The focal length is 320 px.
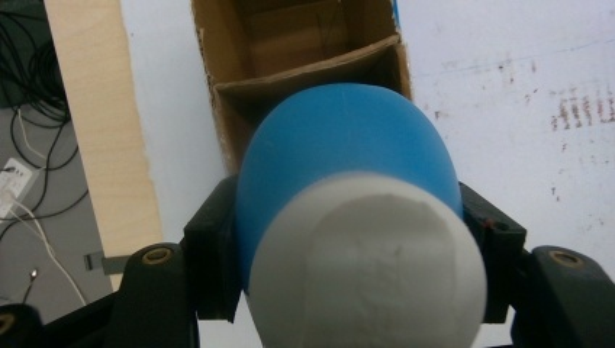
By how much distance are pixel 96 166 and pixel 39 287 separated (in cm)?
109.5

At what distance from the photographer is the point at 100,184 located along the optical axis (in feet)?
1.189

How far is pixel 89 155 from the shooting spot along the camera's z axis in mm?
359

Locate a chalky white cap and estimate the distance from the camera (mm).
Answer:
(370, 267), 53 mm

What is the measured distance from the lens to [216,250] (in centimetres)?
7.2

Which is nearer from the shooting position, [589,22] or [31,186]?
[589,22]

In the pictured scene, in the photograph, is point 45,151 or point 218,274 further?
point 45,151

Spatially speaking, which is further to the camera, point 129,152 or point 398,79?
point 129,152

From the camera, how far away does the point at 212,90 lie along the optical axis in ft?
0.530

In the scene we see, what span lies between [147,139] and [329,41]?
220 millimetres

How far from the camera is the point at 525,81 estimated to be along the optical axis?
30.9 centimetres

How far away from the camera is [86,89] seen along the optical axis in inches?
13.74

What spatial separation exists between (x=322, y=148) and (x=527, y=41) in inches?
13.43

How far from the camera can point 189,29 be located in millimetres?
326

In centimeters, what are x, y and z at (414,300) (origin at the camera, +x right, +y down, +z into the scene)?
(1.8, 2.1, 5.2)

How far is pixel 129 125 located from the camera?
347mm

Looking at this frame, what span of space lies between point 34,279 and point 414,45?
141.3cm

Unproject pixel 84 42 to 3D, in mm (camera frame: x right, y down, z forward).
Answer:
(-243, -145, 342)
